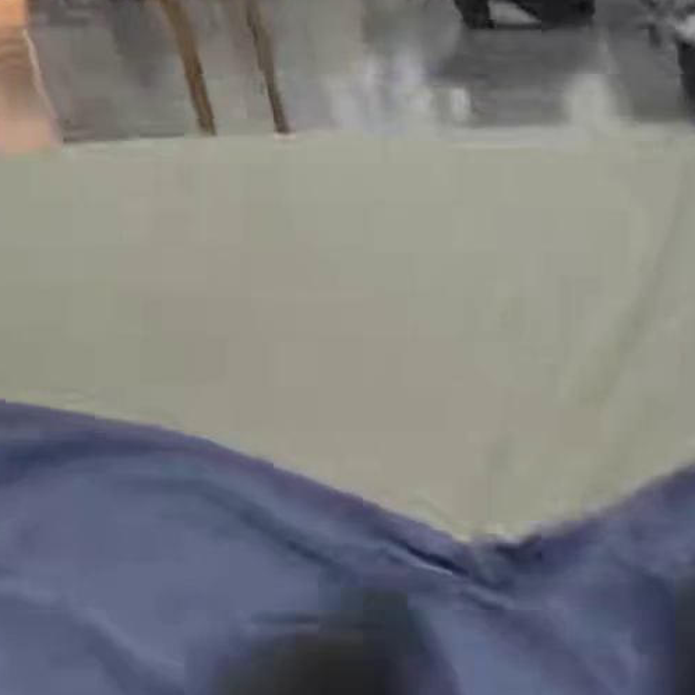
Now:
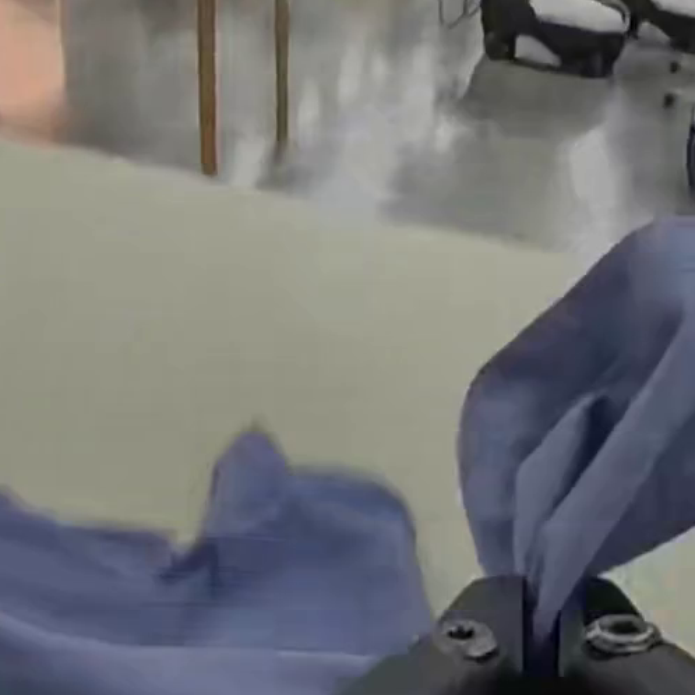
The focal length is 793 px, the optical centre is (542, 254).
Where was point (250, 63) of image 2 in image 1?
[238, 74]
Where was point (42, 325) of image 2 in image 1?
[74, 276]
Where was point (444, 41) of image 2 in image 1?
[421, 23]
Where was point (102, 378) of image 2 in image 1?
[138, 300]
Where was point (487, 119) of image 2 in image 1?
[481, 79]
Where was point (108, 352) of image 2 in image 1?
[140, 280]
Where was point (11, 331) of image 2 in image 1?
[44, 287]
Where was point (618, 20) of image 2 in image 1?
out of view
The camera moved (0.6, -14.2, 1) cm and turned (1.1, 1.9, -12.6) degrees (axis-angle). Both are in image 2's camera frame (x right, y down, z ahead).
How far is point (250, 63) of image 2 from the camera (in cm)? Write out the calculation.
Same point in image 1: (238, 74)
Lens distortion: too large to triangulate
Depth: about 331.1 cm
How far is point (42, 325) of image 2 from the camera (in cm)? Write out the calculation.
Same point in image 1: (74, 276)
Lens distortion: too large to triangulate
Depth: about 68.8 cm
